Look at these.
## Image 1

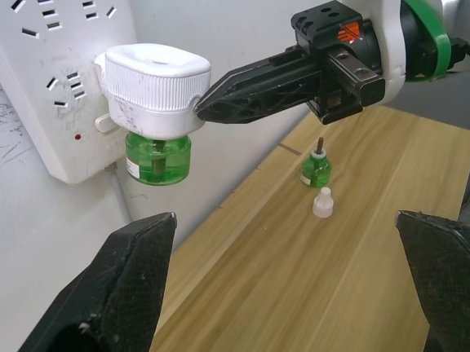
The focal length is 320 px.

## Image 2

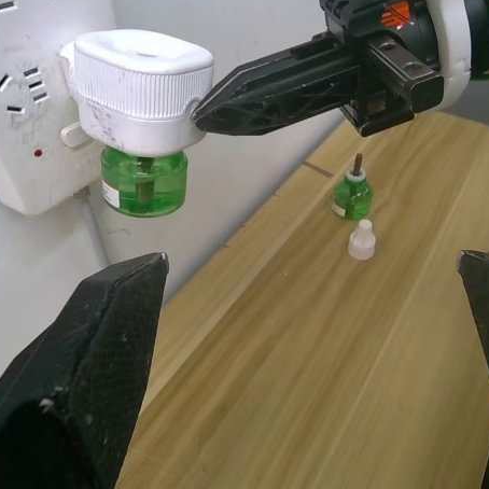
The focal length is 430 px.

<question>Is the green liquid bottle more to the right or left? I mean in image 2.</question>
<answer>left</answer>
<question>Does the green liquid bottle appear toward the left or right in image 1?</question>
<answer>left</answer>
